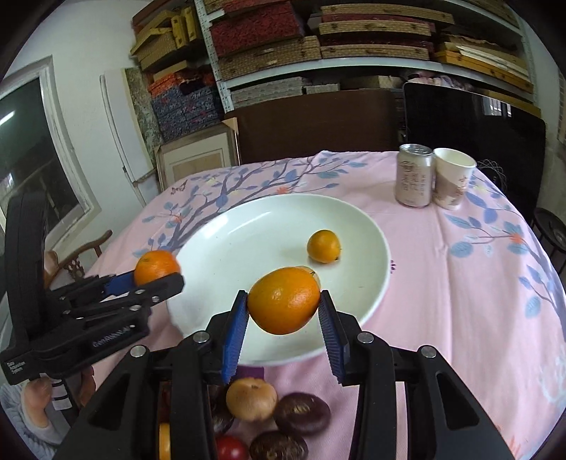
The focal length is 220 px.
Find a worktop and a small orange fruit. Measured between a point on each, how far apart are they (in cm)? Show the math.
Worktop: pixel (460, 283), depth ≈ 17.9 cm
Small orange fruit: pixel (323, 245), depth ≈ 23.3 cm
Gap in the image plane ≈ 15.8 cm
Depth gap = 23.3 − 17.9 = 5.4 cm
Total distance = √(gap in the image plane² + depth gap²) = √(15.8² + 5.4²) = 16.7 cm
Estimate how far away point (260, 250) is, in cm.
28.8
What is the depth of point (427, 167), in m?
0.255
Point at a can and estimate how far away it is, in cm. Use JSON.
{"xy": [414, 176], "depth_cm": 27.0}
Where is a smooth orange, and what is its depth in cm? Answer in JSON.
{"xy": [284, 300], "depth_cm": 10.7}
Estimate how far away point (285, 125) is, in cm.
100.0
